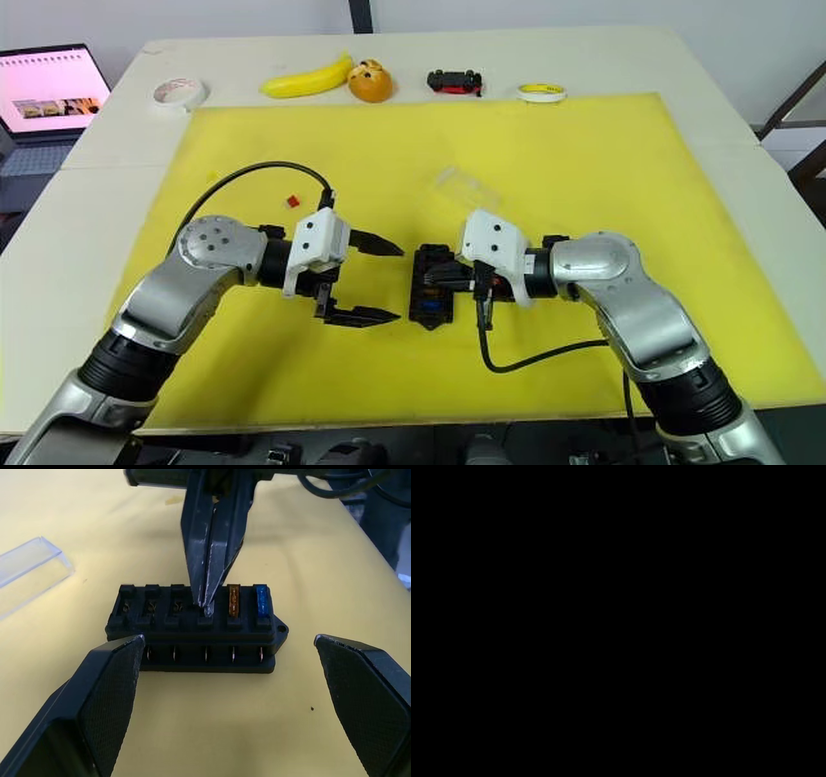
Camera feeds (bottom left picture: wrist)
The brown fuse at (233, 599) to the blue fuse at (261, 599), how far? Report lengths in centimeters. That's roughly 1.4 cm.
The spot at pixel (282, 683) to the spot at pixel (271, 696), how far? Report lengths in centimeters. That's roughly 0.9 cm.
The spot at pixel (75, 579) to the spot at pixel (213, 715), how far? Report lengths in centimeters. That's roughly 15.3 cm.
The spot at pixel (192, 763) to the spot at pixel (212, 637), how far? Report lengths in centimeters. That's roughly 5.9 cm.
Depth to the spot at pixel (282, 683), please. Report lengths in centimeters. Its depth is about 13.6 cm.
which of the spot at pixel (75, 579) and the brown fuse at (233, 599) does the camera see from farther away The spot at pixel (75, 579), it's more distant.
